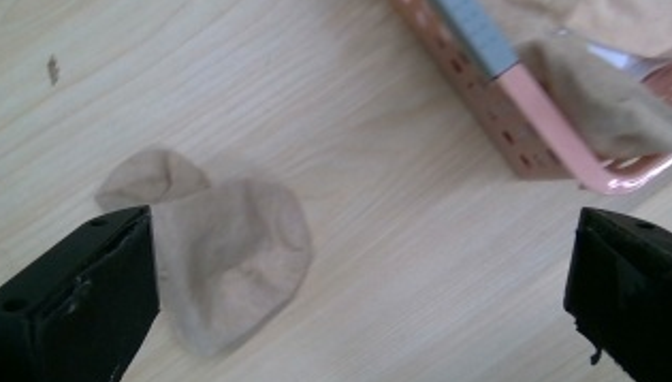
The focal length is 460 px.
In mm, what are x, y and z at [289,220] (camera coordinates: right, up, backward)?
(-26, -17, -257)

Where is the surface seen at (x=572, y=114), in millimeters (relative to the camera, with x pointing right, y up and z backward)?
(88, 29, -176)

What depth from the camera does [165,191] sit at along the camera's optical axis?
0.25 m

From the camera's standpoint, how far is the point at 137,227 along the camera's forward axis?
0.09 meters

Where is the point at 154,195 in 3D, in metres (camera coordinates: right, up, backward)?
(-0.101, -0.002, -0.254)

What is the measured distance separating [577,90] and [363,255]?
0.438 feet

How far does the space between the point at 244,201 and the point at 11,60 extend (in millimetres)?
154

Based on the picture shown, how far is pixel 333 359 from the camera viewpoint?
0.26m

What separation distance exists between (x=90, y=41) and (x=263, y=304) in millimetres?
177

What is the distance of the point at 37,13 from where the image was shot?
0.26 m

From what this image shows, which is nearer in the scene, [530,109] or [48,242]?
[530,109]

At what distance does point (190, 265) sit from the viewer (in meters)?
0.25

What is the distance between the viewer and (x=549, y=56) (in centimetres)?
18.3

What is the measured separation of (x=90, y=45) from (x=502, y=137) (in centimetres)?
23.1

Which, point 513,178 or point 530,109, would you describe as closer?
point 530,109

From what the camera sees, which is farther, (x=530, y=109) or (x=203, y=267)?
(x=203, y=267)

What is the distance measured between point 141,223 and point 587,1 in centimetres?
25.7

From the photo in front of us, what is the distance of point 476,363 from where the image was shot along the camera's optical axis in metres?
0.26

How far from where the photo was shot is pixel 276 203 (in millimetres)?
257

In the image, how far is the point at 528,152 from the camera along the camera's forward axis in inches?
8.99
